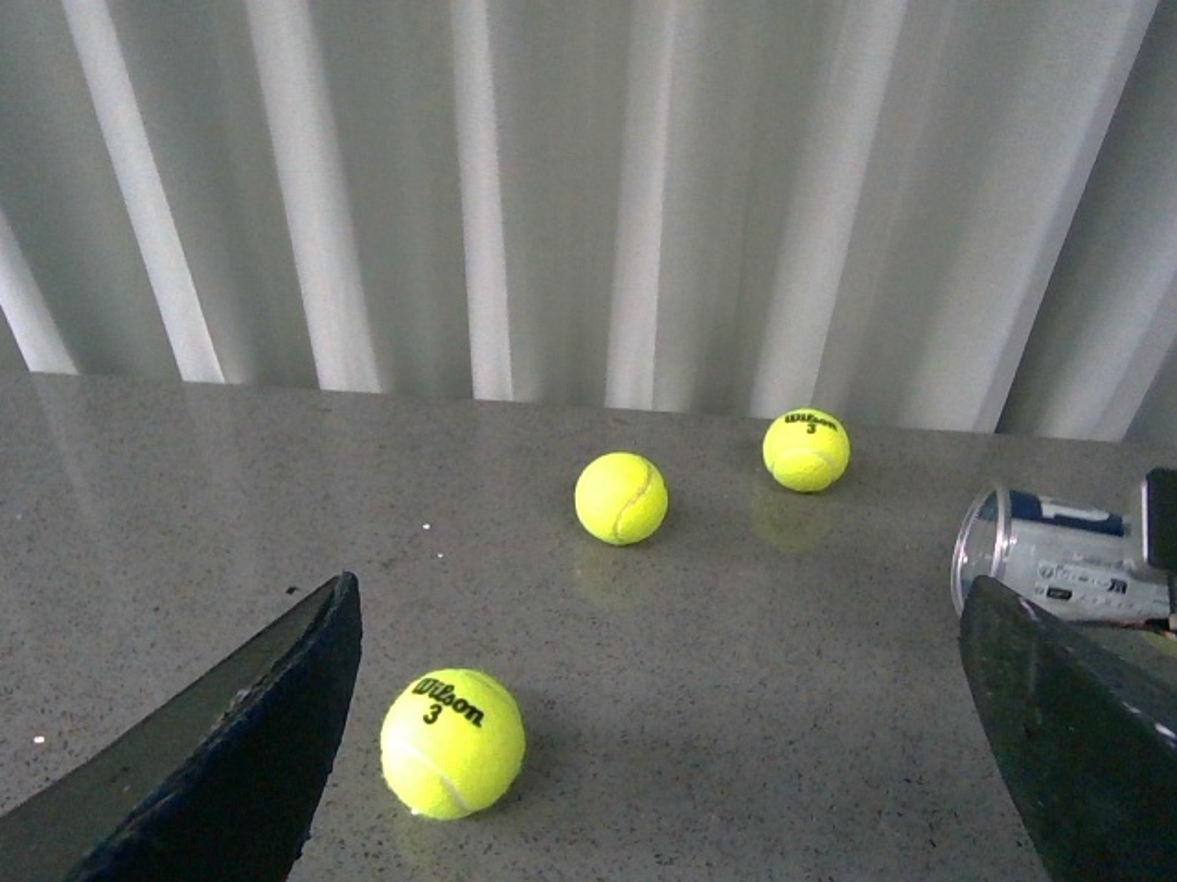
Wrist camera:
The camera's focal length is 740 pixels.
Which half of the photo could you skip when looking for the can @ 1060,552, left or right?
left
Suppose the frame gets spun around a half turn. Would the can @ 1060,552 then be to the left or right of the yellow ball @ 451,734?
left
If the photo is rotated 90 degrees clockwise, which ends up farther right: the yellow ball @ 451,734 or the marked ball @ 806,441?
the marked ball
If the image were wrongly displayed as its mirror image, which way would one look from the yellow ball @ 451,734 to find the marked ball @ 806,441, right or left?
left
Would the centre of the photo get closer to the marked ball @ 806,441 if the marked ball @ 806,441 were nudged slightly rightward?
no
